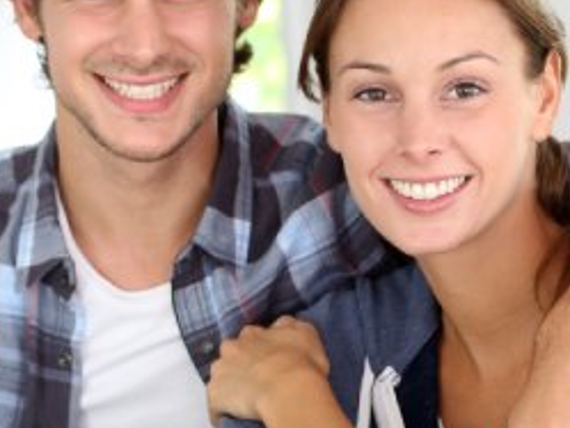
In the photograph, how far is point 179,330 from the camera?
6.19 ft

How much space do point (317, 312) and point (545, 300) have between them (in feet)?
0.68

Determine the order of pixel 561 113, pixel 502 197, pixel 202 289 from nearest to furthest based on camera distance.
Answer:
pixel 502 197 < pixel 202 289 < pixel 561 113

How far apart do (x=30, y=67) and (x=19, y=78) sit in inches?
1.9

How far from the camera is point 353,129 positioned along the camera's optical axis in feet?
5.16

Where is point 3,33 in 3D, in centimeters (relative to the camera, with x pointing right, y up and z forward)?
(-58, 37, 457)

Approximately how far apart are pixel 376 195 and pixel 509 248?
12cm

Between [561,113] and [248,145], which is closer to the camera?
[248,145]

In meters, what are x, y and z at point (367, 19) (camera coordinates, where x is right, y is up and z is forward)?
(0.06, 0.14, 1.56)

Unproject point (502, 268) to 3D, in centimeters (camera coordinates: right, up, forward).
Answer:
(16, -4, 163)

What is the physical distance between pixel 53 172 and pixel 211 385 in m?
0.41

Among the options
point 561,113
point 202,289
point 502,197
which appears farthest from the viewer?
point 561,113

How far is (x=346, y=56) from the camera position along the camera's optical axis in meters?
1.58

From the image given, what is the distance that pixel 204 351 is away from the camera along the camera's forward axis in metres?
1.87

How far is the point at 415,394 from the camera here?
5.39 ft

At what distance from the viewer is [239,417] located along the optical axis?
5.31ft

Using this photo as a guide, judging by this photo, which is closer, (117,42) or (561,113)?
(117,42)

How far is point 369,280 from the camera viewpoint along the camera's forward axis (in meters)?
1.76

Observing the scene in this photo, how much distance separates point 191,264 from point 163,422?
0.14 m

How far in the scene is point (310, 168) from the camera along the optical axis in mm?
1912

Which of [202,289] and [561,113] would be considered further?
[561,113]

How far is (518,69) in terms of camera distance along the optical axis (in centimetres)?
156

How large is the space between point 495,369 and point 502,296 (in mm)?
55
